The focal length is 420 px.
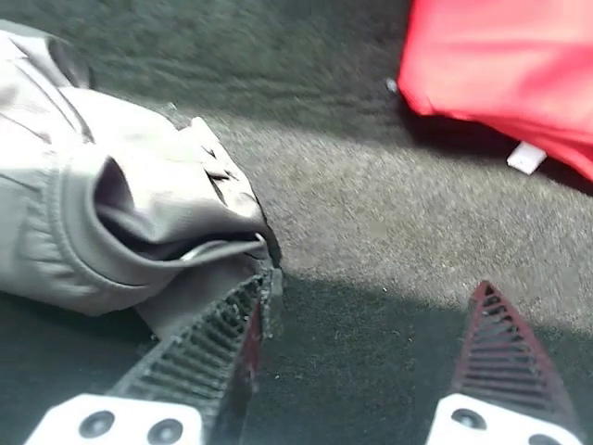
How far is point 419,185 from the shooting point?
24.0 cm

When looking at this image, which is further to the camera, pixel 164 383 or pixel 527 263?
pixel 527 263

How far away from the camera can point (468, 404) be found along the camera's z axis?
0.253 feet

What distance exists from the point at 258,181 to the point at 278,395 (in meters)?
0.121

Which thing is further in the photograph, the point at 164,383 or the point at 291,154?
the point at 291,154

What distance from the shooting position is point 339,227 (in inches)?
9.35

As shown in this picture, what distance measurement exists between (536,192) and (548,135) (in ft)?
0.159

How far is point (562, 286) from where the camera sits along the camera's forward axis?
0.804 feet

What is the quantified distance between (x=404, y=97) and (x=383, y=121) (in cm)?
1.8

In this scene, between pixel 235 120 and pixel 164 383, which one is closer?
pixel 164 383

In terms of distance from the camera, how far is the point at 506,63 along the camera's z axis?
0.668 ft

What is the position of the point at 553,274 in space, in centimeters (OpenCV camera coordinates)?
(15.1, 3.3, 24.5)

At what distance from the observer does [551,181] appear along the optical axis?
0.801 feet

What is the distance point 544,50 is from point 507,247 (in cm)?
10.6

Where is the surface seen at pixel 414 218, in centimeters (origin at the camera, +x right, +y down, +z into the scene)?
(6.9, 0.1, 24.0)

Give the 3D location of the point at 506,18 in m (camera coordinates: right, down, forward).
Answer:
(0.104, -0.096, 0.204)

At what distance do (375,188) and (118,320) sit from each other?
161 millimetres

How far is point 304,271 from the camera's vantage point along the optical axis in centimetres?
23.8

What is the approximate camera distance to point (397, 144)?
0.238 m

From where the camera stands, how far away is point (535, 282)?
0.802 feet
